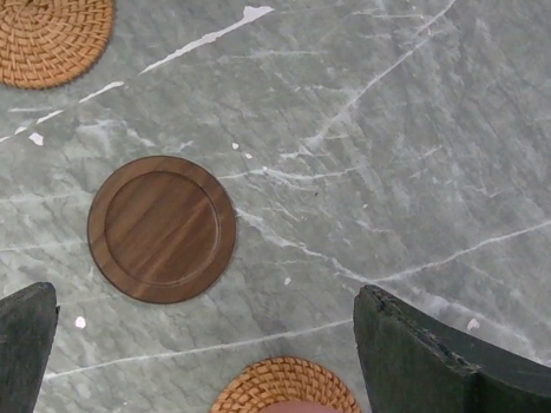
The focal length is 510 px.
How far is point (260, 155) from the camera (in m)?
0.335
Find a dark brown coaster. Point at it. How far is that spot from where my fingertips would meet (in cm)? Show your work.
Where the fingertips would meet: pixel (204, 295), depth ≈ 14.9 cm
Dark brown coaster: pixel (161, 224), depth ≈ 31.2 cm
Ahead = object depth − fingertip depth = 31.2 − 14.9 = 16.3 cm
Right of the fingertips ≈ -3.3 cm
Down from the fingertips ≈ -2.3 cm
Distance = √(ahead² + right² + down²) = √(16.3² + (-3.3)² + (-2.3)²) = 16.8 cm
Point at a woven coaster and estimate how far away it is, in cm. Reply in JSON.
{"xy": [25, 12], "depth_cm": 30.4}
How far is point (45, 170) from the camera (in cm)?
30.5
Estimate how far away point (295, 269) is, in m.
0.334
